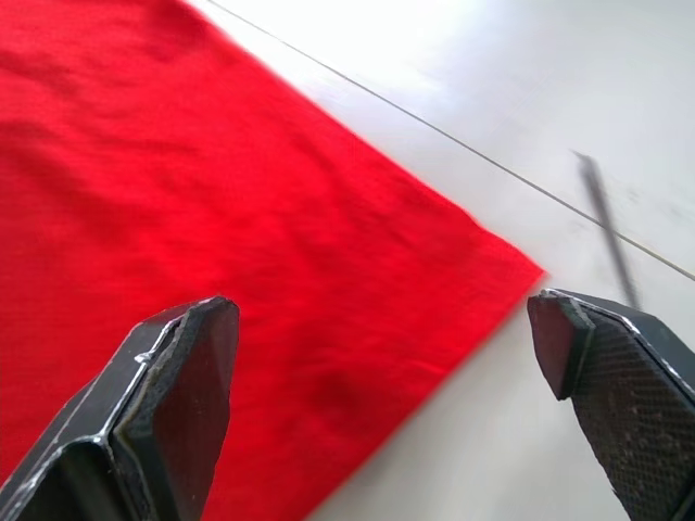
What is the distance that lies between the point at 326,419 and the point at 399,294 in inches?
2.00

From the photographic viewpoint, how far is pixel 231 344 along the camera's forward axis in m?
0.09

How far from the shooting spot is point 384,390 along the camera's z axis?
0.14m

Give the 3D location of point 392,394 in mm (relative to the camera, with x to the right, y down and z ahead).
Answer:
(16, 45, 143)

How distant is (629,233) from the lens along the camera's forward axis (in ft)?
0.51

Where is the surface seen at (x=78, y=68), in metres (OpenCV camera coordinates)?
(-0.135, -0.096, 0.211)

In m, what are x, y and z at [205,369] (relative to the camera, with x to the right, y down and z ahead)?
(-0.025, 0.019, 0.074)

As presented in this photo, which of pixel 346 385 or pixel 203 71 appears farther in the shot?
pixel 203 71

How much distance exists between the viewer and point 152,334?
71 mm

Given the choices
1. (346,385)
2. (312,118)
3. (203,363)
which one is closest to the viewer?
(203,363)

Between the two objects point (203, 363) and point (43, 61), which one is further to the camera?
point (43, 61)

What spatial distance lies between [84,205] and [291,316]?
104 millimetres

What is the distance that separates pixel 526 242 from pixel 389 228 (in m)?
0.05

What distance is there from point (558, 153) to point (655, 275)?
5.8 centimetres

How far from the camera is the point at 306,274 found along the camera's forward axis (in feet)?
0.54

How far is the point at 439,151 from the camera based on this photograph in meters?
0.18

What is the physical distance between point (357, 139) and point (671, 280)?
0.13 metres

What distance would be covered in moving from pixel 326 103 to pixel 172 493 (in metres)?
0.17

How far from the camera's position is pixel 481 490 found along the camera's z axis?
0.13m

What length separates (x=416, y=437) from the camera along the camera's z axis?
0.449ft

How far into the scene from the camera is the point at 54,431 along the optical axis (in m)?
0.06

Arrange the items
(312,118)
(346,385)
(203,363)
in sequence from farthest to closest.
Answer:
1. (312,118)
2. (346,385)
3. (203,363)
